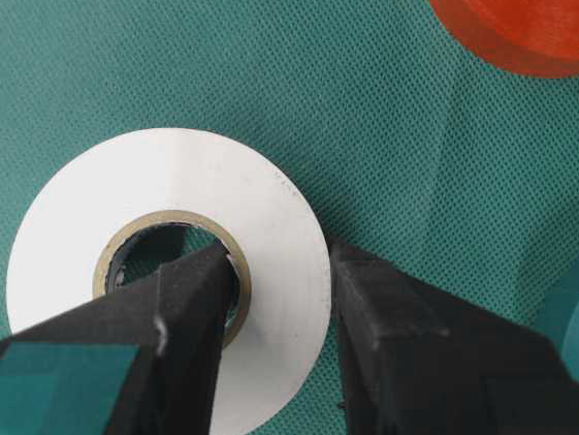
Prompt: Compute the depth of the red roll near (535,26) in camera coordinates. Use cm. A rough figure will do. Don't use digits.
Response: sixteen centimetres

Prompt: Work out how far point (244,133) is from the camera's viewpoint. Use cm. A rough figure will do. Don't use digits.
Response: seventeen centimetres

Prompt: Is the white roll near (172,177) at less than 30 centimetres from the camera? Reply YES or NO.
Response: YES

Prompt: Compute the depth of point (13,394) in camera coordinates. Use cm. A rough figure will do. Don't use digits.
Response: eight centimetres

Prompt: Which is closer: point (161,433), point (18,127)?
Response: point (161,433)

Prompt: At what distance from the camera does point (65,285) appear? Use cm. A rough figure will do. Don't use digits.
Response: fifteen centimetres

